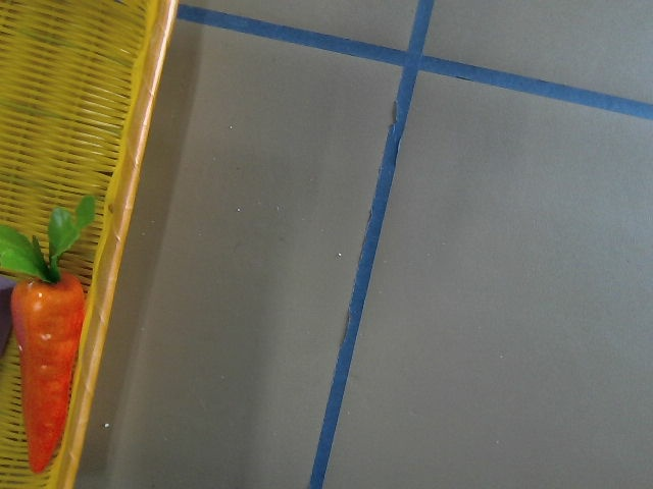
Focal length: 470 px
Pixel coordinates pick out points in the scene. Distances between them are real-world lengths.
point (358, 168) ↔ point (506, 338) distance: 0.160 meters
lens-to-point (401, 211) distance: 0.328 meters
camera depth of point (292, 309): 0.336 meters
point (506, 338) observed depth: 0.335 meters
point (44, 398) camera distance: 0.307 meters
